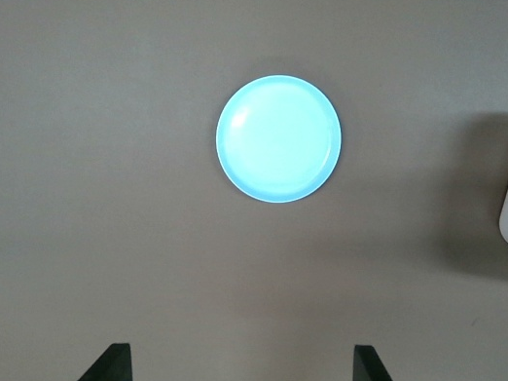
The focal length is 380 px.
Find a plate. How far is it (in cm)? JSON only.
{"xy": [278, 127], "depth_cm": 56.4}
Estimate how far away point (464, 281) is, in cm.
61.7
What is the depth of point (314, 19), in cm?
53.7
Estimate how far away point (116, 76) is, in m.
0.561
